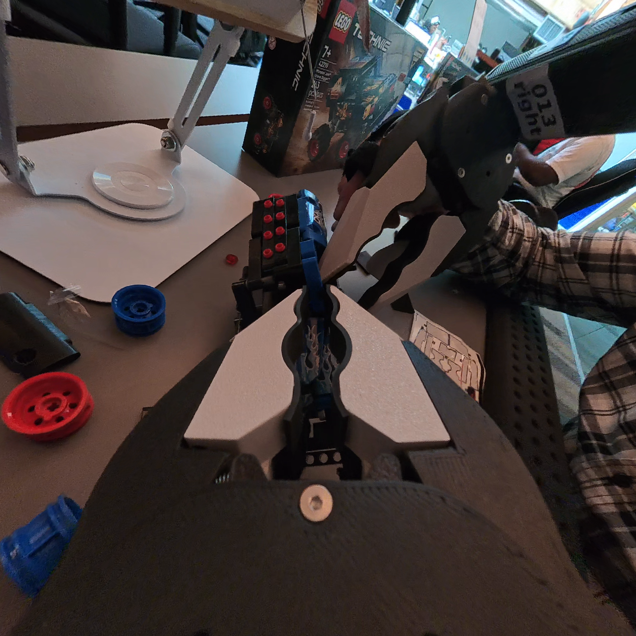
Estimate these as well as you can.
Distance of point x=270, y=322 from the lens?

10.4 cm

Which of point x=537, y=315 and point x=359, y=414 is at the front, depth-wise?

Point x=359, y=414

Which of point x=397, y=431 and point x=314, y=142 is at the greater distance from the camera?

Point x=314, y=142

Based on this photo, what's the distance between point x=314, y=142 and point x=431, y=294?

27.4 cm

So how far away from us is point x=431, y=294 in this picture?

38.4 cm

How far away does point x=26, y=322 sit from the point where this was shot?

15.4 cm

